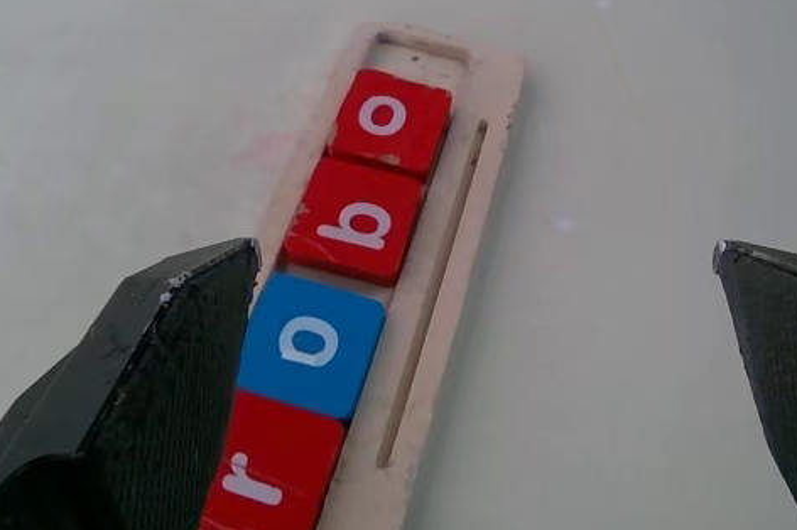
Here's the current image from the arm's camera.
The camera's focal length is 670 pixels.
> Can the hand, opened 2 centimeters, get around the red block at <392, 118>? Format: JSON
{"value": false}
